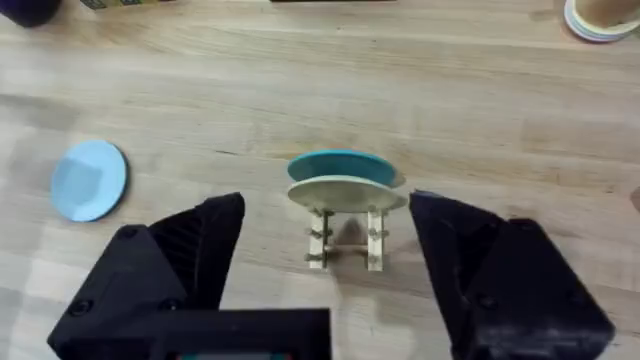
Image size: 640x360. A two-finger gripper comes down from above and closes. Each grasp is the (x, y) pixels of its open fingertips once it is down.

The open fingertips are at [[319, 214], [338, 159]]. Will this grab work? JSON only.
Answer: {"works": true}

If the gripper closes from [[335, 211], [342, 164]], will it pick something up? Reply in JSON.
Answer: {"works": true}

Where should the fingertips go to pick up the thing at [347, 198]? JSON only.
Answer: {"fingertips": [[341, 214], [352, 160]]}

